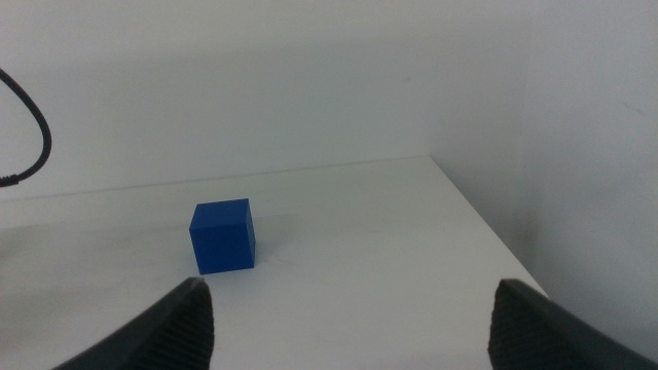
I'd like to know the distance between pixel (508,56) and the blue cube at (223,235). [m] 0.452 m.
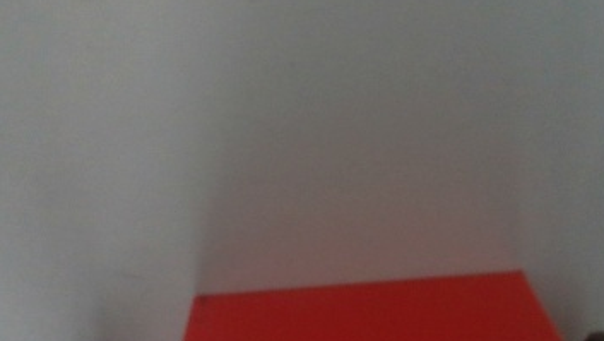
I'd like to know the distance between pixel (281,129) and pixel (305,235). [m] 0.016 m.
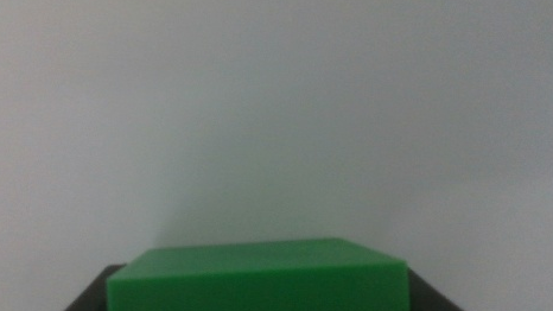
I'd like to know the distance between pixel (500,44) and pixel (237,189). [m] 0.088 m.
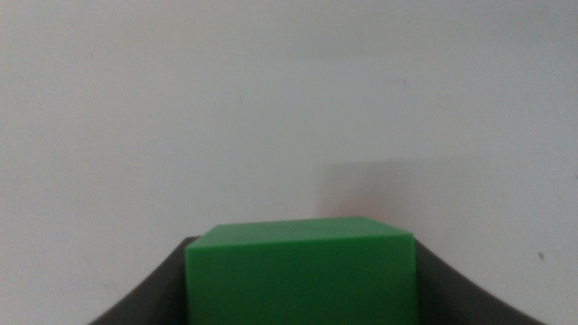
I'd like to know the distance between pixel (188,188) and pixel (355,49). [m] 0.154 m.
